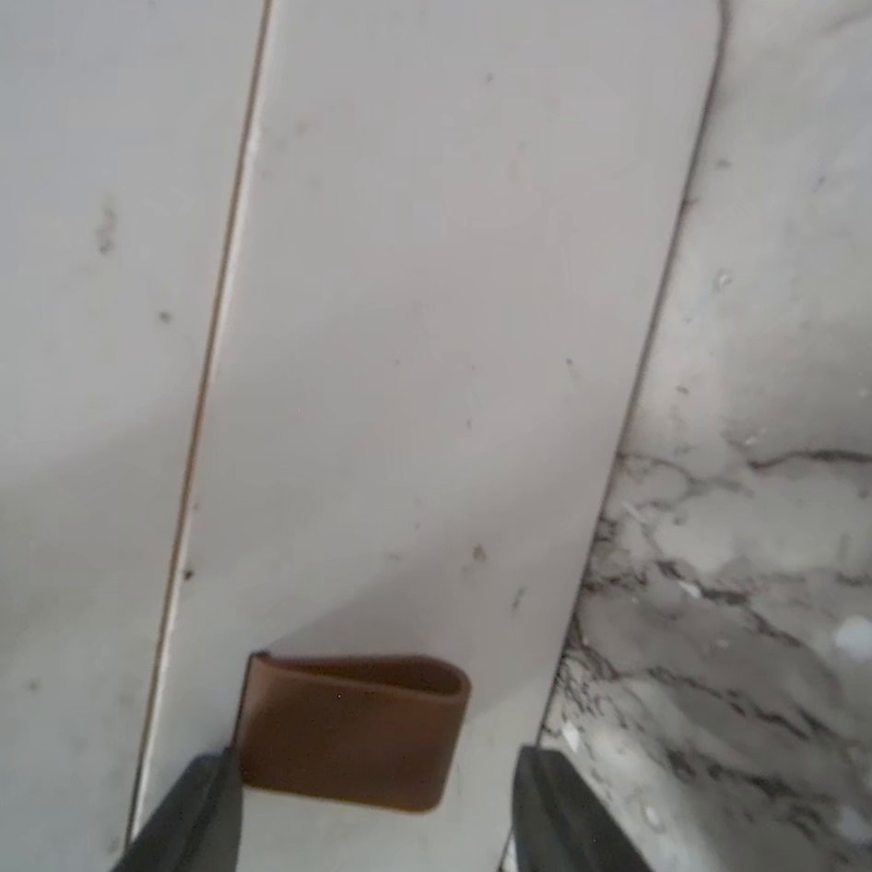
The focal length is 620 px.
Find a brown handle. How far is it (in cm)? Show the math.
Position in the image: (350, 723)
Edge pixels: (241, 707), (456, 740)
Apparent size = sqrt((456 - 241)**2 + (740 - 707)**2) = 218 px
Actual size ~ 3.5 cm
Depth = focal length * actual size / apparent size = 620 * 3.5 / 218 = 10.0 cm
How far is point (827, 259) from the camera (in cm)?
8.8
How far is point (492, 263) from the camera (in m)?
0.095
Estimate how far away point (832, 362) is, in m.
0.086
